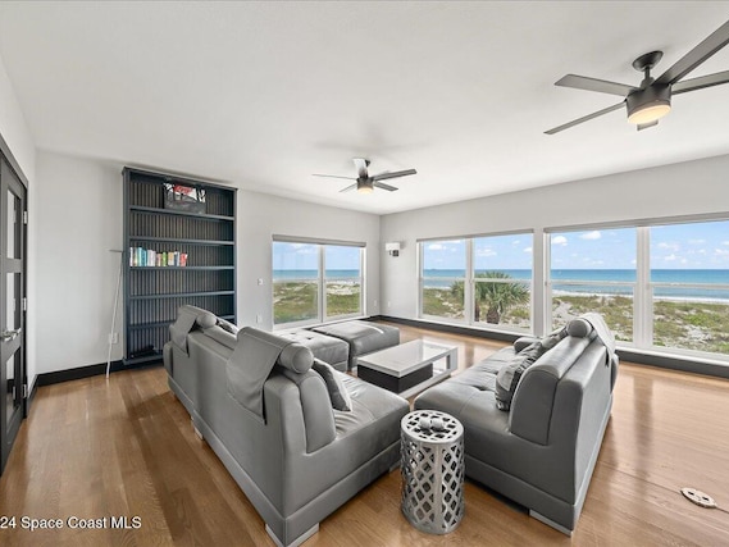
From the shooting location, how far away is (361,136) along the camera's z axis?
9.97ft

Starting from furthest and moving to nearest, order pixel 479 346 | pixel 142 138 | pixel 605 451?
pixel 479 346, pixel 142 138, pixel 605 451

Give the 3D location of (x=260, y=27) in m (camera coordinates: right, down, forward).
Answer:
(-0.56, -1.35, 1.71)

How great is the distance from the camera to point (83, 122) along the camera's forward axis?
9.45ft

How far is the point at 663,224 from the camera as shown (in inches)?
149

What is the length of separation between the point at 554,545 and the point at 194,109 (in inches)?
146

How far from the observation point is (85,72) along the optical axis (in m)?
2.16

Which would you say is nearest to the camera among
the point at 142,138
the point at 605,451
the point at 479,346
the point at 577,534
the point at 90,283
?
the point at 577,534

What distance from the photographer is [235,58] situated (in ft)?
6.45

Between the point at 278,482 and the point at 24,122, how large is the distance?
3764 millimetres

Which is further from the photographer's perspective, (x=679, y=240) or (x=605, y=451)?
(x=679, y=240)

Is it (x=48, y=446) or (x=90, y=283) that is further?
(x=90, y=283)

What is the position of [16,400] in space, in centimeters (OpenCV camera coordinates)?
(-286, 105, 267)

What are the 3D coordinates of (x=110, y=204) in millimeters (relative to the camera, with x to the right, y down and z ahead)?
(-3171, -871, 4013)

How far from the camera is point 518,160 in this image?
11.8ft

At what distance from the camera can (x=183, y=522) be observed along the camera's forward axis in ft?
5.33

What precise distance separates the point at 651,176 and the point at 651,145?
0.96 metres

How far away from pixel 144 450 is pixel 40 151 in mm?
3546

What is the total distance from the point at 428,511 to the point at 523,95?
2.79 meters

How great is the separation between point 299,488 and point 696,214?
16.8 ft

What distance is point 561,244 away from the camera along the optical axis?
15.4 ft

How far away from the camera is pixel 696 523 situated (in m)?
1.50

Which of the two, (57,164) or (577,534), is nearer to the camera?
(577,534)
